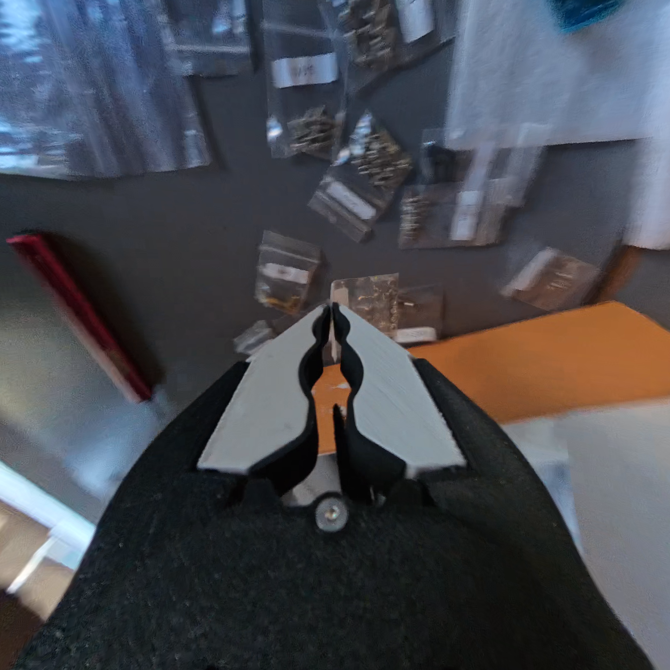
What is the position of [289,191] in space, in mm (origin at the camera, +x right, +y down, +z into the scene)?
(-28, -89, 175)

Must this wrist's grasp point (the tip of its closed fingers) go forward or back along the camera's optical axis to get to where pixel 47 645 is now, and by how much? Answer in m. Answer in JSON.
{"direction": "back", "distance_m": 0.112}

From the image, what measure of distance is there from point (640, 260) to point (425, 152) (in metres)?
0.171

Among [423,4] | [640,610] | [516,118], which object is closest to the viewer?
[640,610]

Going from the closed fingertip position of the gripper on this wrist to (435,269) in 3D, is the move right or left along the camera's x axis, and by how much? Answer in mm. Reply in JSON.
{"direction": "right", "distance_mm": 73}

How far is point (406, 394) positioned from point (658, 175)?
0.199 m

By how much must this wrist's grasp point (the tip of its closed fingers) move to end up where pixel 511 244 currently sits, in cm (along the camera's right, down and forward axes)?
(12.0, -4.7, 3.8)

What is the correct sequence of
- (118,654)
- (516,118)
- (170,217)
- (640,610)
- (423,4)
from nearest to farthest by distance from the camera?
(118,654), (640,610), (423,4), (516,118), (170,217)

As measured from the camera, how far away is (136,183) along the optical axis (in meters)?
0.174

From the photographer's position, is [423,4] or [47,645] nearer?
[47,645]

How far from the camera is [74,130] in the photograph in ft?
0.520

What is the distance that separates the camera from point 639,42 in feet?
0.427

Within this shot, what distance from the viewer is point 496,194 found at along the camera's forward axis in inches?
6.69

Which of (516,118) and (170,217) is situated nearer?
(516,118)

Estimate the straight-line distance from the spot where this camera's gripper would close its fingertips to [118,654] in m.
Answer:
0.132

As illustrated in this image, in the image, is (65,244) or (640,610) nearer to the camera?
(640,610)

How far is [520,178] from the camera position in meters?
0.165

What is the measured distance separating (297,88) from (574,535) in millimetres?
246

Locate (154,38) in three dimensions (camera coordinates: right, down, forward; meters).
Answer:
(-0.087, -0.143, 0.135)

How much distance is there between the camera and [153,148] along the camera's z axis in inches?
6.41

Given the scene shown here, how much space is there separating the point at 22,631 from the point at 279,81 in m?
2.385

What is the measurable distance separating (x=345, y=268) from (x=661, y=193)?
0.183 meters

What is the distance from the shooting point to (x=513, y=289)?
21.0cm

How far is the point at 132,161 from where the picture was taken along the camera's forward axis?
167mm

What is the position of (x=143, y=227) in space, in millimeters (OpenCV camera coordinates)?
(-130, -73, 191)

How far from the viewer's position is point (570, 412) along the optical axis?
0.161m

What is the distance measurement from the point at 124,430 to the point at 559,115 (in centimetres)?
48.3
